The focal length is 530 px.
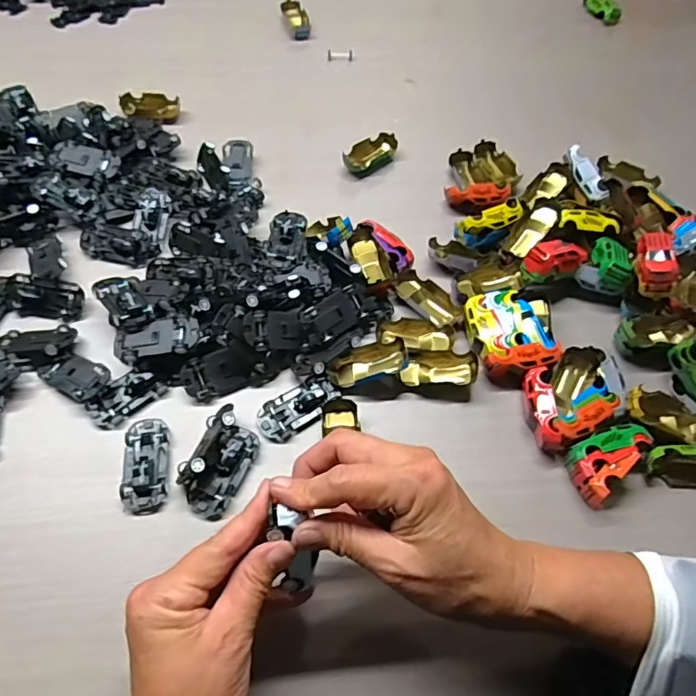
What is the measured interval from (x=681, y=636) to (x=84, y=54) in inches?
31.57

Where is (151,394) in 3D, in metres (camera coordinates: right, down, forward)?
(-0.152, 0.036, 0.406)

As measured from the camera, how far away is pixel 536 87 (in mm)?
630

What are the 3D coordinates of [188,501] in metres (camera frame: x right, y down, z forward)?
(-0.110, 0.106, 0.365)

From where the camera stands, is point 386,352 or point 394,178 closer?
point 386,352

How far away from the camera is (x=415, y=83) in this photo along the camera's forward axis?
0.647 meters

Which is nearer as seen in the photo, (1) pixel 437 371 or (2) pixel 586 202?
(1) pixel 437 371

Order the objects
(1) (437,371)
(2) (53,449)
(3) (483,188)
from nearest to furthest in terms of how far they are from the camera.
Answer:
(2) (53,449) < (1) (437,371) < (3) (483,188)

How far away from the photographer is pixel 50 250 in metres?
0.467

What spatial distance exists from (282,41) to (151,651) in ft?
2.244

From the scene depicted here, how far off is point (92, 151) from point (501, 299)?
406 millimetres

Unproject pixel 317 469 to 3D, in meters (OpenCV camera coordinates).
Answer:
(-0.017, 0.070, 0.303)

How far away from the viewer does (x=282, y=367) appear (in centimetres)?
42.8

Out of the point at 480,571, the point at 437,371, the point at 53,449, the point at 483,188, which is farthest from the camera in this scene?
the point at 483,188

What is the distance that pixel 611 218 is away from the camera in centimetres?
52.2

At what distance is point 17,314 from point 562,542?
0.466 metres

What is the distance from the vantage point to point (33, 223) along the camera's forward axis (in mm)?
473

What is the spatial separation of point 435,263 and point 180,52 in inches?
17.51

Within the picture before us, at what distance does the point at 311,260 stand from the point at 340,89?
283 mm

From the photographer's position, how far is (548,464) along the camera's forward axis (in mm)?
402

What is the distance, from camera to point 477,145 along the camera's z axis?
564mm

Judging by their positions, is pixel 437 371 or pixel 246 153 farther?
pixel 246 153

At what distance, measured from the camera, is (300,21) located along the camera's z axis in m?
0.681
